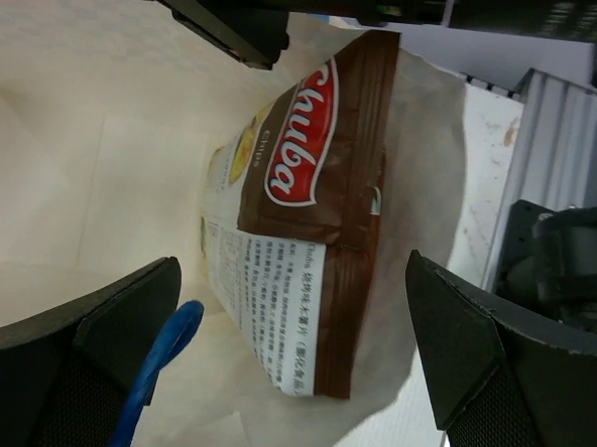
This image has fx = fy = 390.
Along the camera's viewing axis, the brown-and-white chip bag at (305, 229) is 18.6 cm out.
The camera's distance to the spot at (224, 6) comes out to 10.2 cm.
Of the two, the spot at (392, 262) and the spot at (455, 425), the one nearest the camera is the spot at (455, 425).
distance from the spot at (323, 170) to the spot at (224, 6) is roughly 9.1 cm
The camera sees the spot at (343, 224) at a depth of 18.0 cm.
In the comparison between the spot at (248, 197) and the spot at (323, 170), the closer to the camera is the spot at (323, 170).
